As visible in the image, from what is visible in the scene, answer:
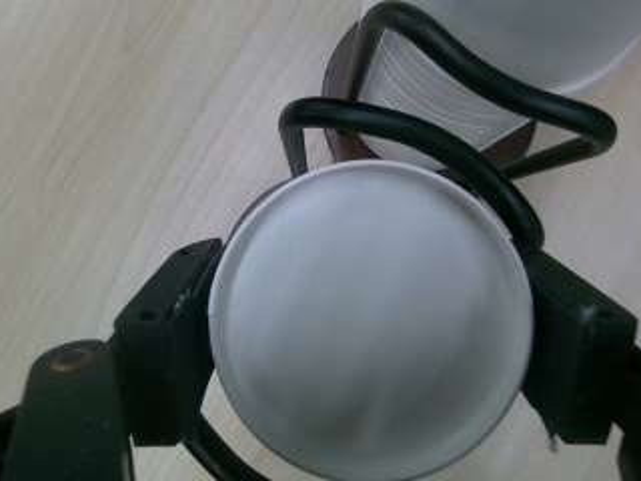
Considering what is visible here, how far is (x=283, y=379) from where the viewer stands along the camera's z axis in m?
0.08

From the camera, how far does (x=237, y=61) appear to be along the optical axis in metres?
0.22

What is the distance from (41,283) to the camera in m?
0.22

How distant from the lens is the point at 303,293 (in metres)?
0.08

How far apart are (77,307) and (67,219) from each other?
1.77 inches

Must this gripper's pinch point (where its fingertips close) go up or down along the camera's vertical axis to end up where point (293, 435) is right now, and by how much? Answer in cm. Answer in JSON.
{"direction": "down", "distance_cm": 2.7}

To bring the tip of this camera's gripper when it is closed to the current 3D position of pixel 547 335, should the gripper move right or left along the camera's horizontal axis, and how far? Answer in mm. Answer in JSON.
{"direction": "right", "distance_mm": 32}

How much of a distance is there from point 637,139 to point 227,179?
216 millimetres

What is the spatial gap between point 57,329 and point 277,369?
188mm

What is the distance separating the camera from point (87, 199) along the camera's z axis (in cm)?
21.8

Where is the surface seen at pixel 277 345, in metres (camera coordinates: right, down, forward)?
(-0.008, 0.019, 0.077)

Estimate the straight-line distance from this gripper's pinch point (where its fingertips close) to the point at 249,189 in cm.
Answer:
12.3

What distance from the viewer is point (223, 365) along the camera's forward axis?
0.253ft

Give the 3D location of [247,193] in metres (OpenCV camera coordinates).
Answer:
(-0.038, -0.024, 0.223)

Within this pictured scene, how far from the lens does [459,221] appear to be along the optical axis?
0.08 metres

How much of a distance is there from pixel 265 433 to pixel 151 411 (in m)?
0.02

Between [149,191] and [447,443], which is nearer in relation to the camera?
[447,443]

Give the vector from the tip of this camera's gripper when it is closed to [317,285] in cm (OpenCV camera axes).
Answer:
(-0.8, 0.0, -3.7)

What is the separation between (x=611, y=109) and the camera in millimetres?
229

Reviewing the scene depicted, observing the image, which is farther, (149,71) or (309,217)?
(149,71)

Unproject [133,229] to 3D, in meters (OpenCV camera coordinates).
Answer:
(-0.095, -0.006, 0.219)

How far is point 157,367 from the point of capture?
0.07 metres

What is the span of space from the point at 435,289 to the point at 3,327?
229 mm

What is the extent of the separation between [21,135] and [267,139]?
0.12m

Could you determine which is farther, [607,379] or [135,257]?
[135,257]

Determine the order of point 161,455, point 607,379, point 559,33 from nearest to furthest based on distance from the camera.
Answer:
point 607,379, point 559,33, point 161,455

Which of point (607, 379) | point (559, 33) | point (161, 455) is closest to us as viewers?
point (607, 379)
